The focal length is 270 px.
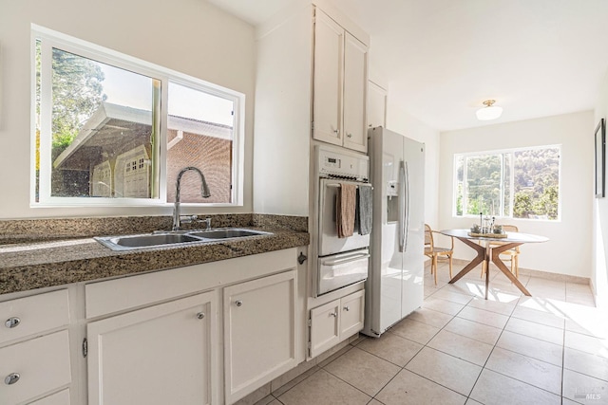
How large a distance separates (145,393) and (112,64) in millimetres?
1799

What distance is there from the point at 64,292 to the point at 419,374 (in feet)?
6.70

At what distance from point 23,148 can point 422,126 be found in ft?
16.2

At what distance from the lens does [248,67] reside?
7.33 feet

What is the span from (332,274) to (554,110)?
4.41 m

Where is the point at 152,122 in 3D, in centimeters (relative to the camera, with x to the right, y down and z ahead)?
(-104, -55, 187)

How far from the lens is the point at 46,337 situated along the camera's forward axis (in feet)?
2.94

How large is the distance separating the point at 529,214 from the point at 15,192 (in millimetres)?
5959

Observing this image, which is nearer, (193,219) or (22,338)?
(22,338)

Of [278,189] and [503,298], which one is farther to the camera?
[503,298]

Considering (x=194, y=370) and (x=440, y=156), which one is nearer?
(x=194, y=370)

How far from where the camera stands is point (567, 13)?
1948 mm

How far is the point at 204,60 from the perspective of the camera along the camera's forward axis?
1.98m

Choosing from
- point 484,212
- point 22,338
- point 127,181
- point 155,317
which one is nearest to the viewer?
point 22,338

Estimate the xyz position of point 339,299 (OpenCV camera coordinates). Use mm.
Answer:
(267, 726, 2043)

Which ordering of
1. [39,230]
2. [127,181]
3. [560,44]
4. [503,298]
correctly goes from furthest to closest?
[503,298]
[560,44]
[127,181]
[39,230]

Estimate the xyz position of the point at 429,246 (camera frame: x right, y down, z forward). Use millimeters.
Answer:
(1912, 664, 4145)

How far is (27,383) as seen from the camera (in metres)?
0.86

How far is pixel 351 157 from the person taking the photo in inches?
81.3

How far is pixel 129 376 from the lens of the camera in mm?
1075

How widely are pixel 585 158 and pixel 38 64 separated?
5.98 meters

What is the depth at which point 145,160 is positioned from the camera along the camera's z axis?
1845 mm

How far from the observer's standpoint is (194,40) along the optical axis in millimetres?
1917
